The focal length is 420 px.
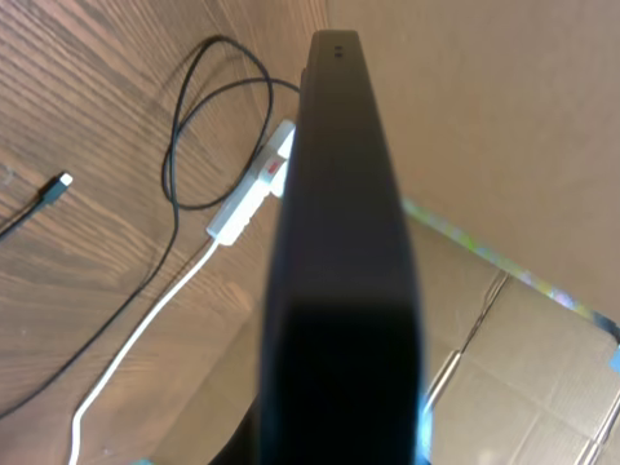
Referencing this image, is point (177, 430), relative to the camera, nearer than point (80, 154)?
No

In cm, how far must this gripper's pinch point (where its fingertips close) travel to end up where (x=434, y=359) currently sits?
91.3

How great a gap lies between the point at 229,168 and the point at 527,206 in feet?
1.599

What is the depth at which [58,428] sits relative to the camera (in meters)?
0.545

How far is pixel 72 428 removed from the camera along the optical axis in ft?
1.890

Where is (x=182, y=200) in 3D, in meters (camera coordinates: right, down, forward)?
(-0.156, -0.039, 0.513)

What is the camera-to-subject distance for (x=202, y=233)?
594 mm

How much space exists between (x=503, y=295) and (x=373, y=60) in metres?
0.626

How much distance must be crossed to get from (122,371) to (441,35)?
625 millimetres

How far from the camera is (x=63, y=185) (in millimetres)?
345

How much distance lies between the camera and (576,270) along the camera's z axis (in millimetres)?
773

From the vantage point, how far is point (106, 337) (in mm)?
529

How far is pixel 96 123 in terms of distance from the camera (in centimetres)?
34.5

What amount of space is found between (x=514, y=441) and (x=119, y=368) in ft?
2.578

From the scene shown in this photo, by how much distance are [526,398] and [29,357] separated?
2.980 ft

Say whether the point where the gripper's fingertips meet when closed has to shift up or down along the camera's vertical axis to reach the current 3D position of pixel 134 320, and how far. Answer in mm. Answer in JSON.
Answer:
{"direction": "down", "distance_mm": 87}

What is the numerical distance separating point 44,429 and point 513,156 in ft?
2.394

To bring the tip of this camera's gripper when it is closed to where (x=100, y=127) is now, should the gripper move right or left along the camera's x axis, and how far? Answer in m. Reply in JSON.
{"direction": "left", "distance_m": 0.175}

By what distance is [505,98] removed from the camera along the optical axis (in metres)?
0.520

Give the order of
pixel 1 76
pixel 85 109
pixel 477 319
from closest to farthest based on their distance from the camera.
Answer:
pixel 1 76 → pixel 85 109 → pixel 477 319

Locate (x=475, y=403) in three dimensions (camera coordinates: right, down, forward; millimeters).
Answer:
(354, 365, 894)

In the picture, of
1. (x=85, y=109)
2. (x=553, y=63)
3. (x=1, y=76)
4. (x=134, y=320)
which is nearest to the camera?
(x=1, y=76)

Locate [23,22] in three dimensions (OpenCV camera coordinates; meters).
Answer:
(-0.181, -0.132, 0.260)

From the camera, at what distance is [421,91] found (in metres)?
0.605

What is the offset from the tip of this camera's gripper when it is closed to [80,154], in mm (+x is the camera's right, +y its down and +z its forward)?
(-191, -100, 253)

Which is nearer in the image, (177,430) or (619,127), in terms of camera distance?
(619,127)

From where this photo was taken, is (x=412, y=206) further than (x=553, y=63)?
Yes
